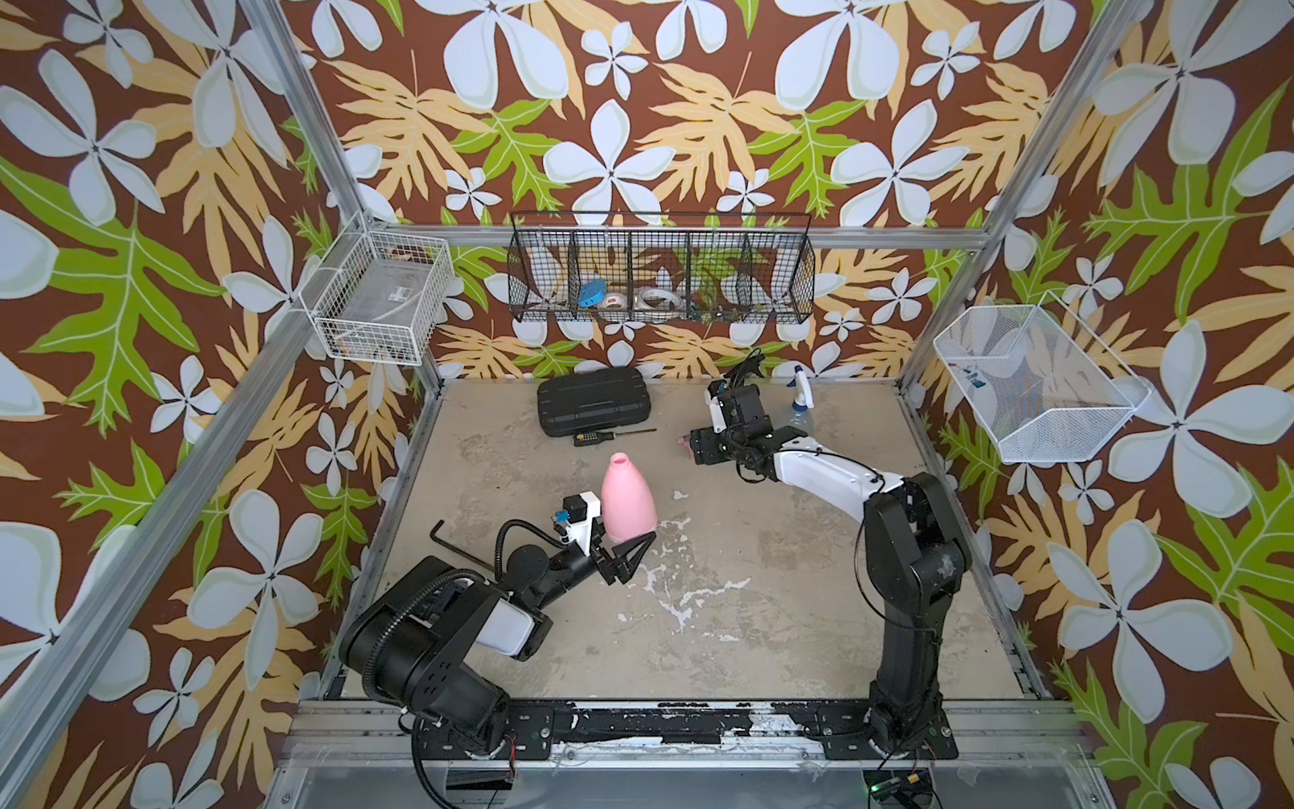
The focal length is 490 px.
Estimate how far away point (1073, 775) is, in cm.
72.3
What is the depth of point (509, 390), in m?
1.246
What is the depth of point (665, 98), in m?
0.785
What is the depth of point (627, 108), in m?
0.796
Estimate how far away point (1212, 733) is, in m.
0.586
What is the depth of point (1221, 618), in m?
0.566
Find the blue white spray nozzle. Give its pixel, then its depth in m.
(802, 384), 0.982 m
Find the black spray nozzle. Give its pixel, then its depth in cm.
(735, 376), 104.9 cm
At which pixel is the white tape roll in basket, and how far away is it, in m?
(655, 297), 1.001 m
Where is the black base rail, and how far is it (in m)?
(507, 733), 0.751 m
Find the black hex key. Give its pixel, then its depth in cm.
(441, 541), 95.8 cm
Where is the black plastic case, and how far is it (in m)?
(575, 402), 1.102 m
